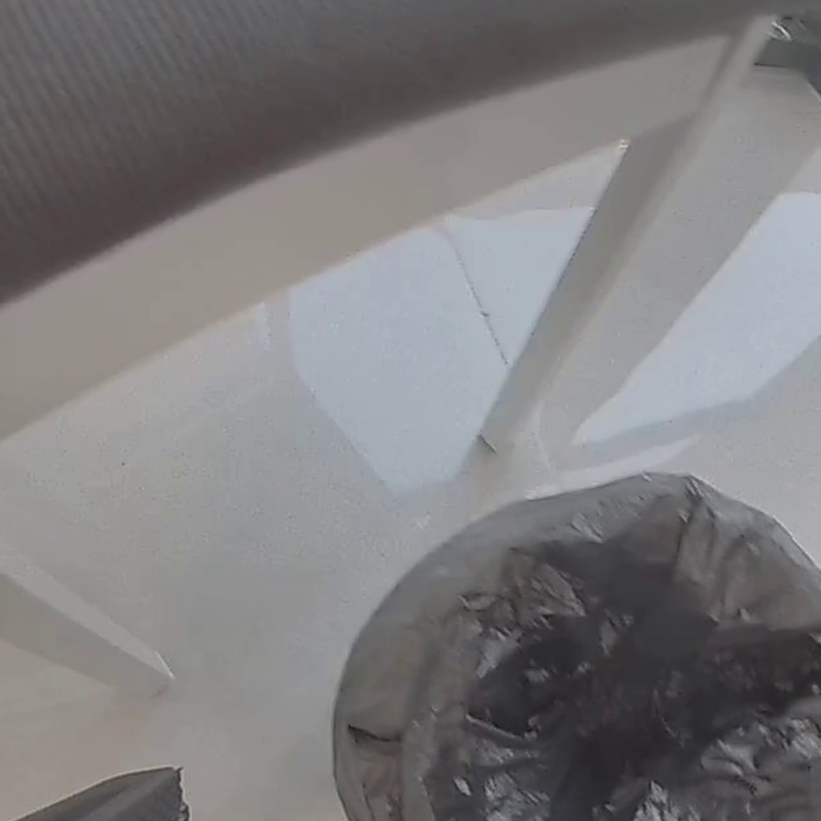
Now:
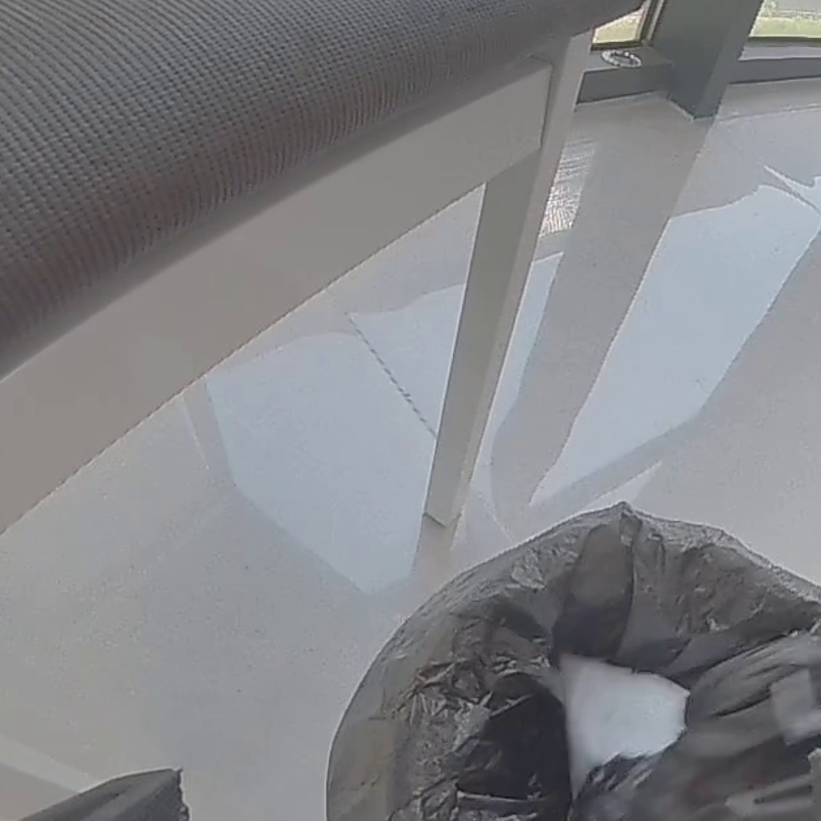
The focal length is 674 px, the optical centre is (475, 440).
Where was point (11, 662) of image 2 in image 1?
[46, 491]
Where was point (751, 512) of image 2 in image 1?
[788, 509]
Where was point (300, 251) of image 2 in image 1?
[460, 164]
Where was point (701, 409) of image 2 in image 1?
[766, 396]
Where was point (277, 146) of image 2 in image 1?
[490, 65]
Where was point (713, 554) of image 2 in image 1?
[760, 544]
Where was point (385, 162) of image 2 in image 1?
[561, 95]
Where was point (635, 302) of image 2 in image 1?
[726, 273]
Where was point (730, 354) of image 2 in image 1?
[806, 349]
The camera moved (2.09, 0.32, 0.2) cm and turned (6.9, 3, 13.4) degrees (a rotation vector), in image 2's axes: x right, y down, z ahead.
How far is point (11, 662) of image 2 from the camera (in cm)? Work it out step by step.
Same point in image 1: (46, 491)
Lens distortion: too large to triangulate
Depth ≈ 43.2 cm
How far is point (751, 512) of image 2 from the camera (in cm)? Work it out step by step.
Same point in image 1: (788, 509)
Lens distortion: too large to triangulate
Depth ≈ 62.8 cm
